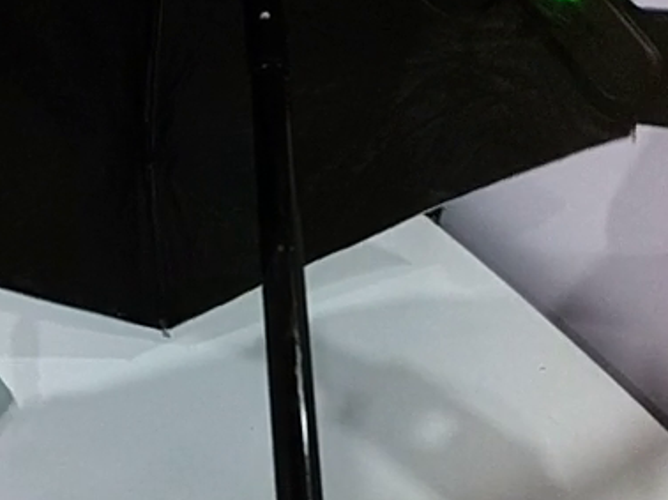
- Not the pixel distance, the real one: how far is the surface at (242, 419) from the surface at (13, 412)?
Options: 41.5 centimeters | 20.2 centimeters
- 20.2 centimeters
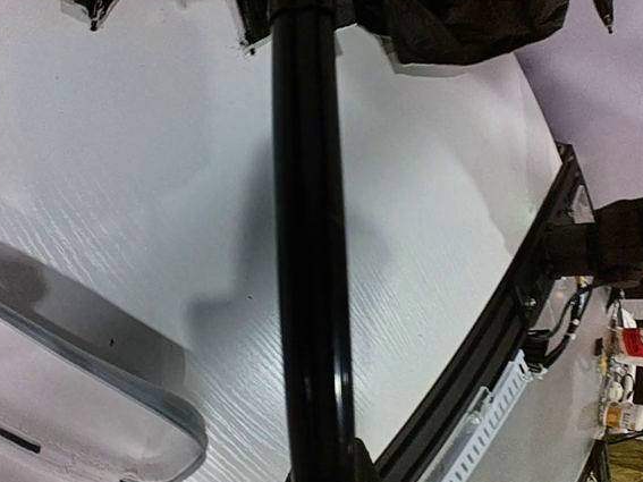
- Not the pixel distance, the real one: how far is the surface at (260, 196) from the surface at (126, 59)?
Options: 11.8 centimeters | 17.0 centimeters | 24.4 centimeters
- 11.8 centimeters
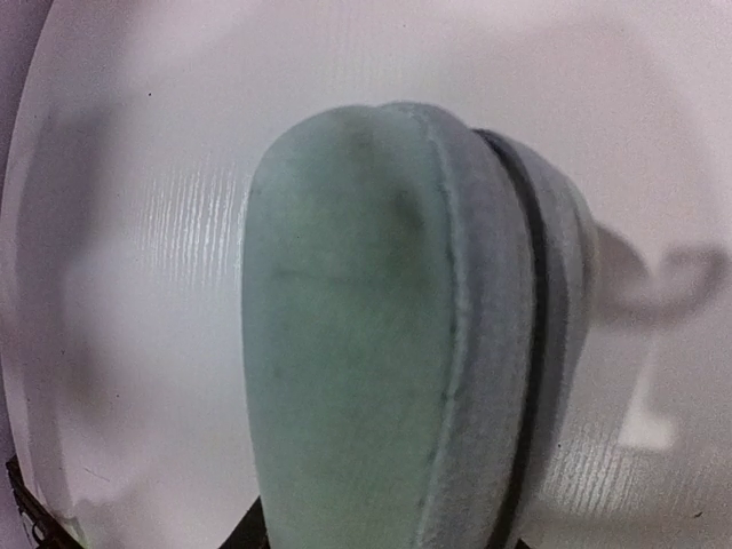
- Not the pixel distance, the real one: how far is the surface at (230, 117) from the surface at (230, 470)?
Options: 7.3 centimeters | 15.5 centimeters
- 15.5 centimeters
